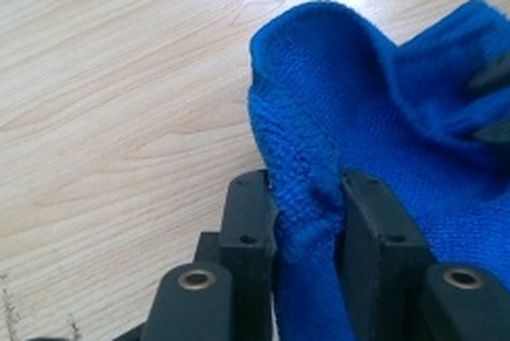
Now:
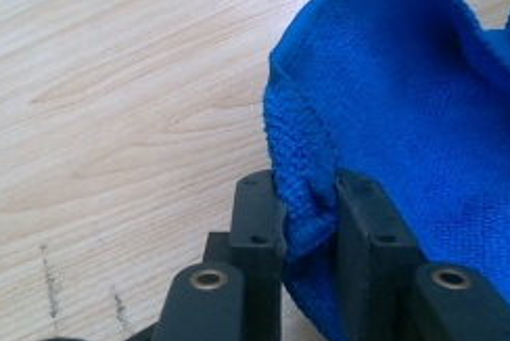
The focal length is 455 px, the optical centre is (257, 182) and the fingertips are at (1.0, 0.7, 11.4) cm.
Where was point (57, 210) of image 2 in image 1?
[19, 239]
